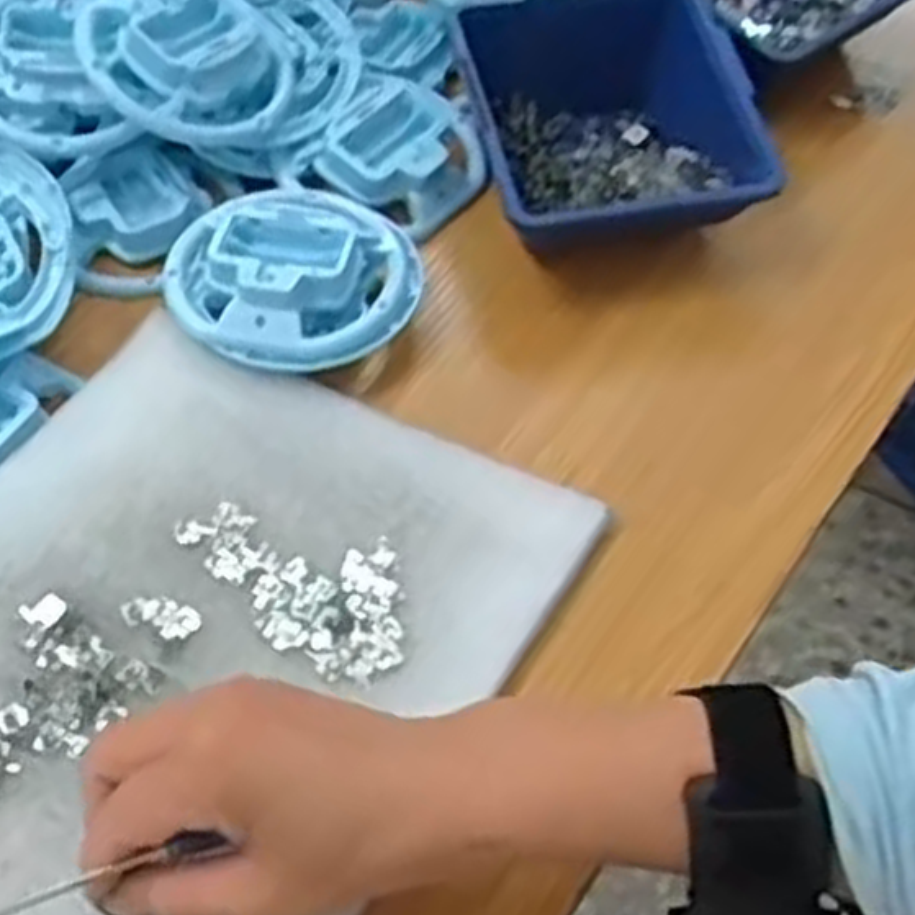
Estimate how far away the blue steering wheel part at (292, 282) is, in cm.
54.4
